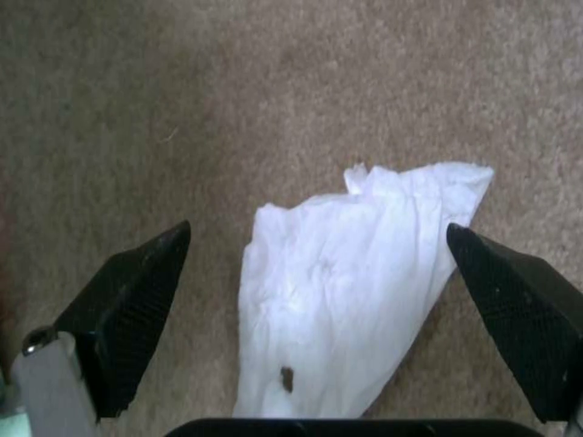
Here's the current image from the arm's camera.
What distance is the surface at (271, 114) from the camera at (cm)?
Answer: Roughly 15.0 centimeters.
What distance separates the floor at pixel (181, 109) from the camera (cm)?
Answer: Roughly 15.9 centimeters.
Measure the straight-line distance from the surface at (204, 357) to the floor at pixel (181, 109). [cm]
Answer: Roughly 9.7 centimeters.
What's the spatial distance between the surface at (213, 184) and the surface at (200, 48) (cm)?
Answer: Roughly 5.7 centimeters.
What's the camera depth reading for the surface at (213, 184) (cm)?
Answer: Roughly 15.2 centimeters.
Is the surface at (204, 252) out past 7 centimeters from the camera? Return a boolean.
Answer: True
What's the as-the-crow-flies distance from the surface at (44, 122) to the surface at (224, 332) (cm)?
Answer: Roughly 14.1 centimeters.
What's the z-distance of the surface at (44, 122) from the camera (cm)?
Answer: Roughly 17.0 centimeters.
